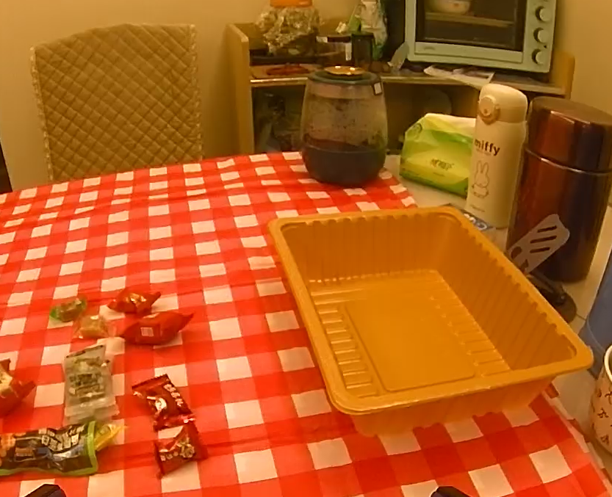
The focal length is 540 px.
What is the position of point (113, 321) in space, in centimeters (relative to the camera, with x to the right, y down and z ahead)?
(-18.9, 6.9, 51.6)

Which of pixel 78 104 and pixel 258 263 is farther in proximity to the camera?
pixel 78 104

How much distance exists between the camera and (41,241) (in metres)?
0.671

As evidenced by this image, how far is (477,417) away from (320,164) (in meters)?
0.467

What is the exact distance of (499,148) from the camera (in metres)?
0.657

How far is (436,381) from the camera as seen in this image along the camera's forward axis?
17.80 inches

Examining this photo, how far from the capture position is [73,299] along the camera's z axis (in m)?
0.528

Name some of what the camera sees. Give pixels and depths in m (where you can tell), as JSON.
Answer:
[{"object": "dark jar", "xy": [345, 127], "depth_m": 0.757}, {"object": "long green-edged packet", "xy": [40, 448], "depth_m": 0.352}, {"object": "orange plastic tray", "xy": [308, 263]}, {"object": "brown flask", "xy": [569, 182], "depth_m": 0.551}, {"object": "white bottle", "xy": [496, 156], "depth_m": 0.662}, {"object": "red pack", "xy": [4, 387], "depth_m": 0.397}]

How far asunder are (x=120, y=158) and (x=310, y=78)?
2.641ft

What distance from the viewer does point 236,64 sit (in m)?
1.344

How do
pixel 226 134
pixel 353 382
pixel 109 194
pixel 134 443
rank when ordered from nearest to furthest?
pixel 134 443, pixel 353 382, pixel 109 194, pixel 226 134

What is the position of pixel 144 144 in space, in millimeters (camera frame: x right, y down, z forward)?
(-417, -287, 1400)

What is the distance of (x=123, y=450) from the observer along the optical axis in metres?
0.376

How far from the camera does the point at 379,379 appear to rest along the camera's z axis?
454mm

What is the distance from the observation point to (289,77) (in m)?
1.265

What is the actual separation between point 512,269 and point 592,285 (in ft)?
0.618

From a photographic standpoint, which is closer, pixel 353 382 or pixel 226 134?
pixel 353 382

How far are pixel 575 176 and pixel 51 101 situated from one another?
4.019 feet
